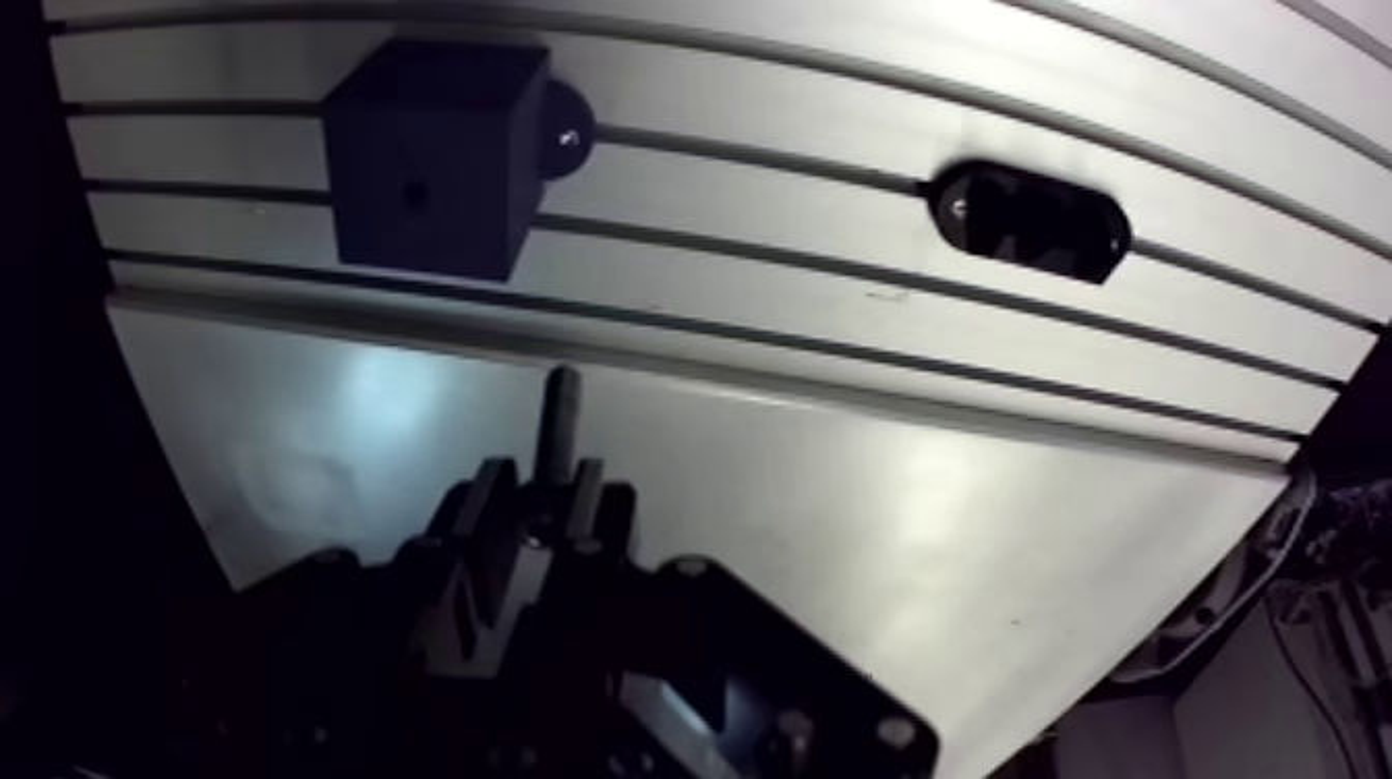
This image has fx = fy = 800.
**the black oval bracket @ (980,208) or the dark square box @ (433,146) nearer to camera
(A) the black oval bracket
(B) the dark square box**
(B)

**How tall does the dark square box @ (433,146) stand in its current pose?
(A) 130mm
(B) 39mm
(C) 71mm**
(C)

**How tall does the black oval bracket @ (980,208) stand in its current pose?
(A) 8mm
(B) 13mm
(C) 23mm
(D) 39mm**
(D)

